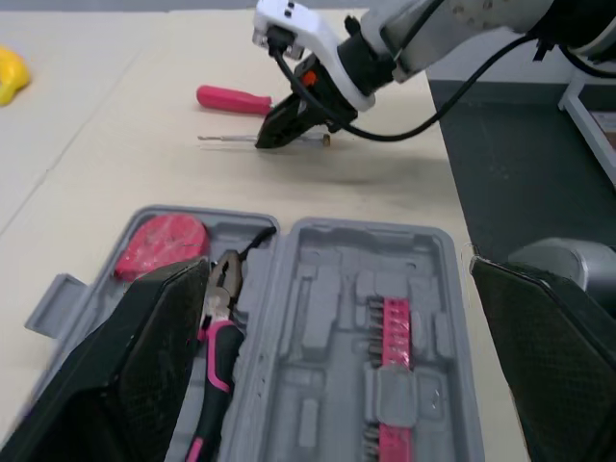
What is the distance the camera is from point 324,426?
0.208 metres

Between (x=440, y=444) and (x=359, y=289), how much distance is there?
0.098m

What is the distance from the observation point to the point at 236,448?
193 millimetres

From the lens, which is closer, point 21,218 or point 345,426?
point 345,426

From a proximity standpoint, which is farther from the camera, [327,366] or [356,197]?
[356,197]

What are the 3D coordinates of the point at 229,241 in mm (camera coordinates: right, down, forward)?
(-61, 6, 291)

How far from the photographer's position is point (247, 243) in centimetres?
28.8

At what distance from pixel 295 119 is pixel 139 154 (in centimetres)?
16.6

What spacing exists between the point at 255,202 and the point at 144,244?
0.319 feet

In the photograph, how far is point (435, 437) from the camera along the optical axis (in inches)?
8.09

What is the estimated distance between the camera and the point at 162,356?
0.069m

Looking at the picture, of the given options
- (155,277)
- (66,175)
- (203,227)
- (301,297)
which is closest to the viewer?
(155,277)

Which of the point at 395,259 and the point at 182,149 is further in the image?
the point at 182,149

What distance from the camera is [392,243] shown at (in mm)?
282

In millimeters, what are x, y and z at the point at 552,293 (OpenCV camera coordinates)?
(46, 11, 72)

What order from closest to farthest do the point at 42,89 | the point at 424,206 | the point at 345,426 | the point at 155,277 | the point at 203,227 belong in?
the point at 155,277 < the point at 345,426 < the point at 203,227 < the point at 424,206 < the point at 42,89

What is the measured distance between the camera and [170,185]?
34.6 cm

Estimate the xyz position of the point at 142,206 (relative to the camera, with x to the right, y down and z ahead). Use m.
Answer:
(-0.144, -0.024, 0.330)

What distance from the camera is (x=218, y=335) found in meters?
0.228

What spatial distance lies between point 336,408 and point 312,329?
4.7 cm

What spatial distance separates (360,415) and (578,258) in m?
0.254

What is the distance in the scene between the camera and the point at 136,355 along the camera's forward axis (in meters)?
0.060

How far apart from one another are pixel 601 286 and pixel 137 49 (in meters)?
0.614
